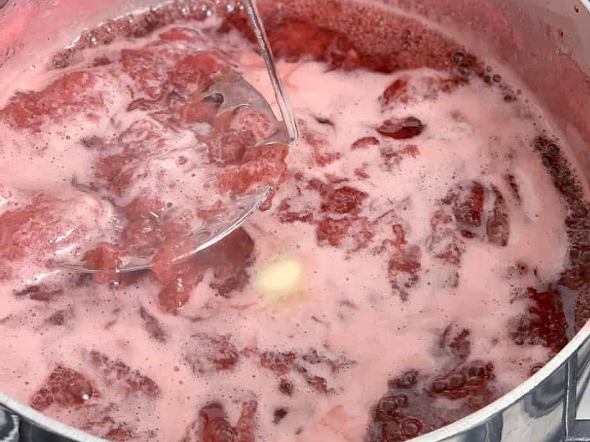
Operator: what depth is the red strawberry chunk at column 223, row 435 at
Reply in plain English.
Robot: The distance between the lens and the red strawberry chunk at column 223, row 435 is 53.0 centimeters.
